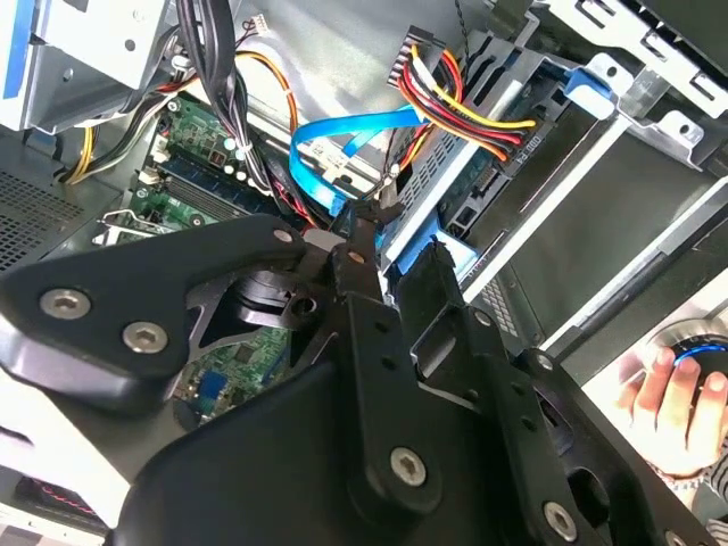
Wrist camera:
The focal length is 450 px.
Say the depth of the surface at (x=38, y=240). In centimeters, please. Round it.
27 cm, roughly.
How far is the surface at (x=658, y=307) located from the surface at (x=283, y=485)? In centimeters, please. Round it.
About 18 cm apart.
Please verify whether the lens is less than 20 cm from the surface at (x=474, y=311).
yep
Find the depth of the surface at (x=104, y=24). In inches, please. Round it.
6 in, roughly.
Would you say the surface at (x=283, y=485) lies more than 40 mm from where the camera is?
yep
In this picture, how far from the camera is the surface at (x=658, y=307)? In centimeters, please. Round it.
Around 18 cm.
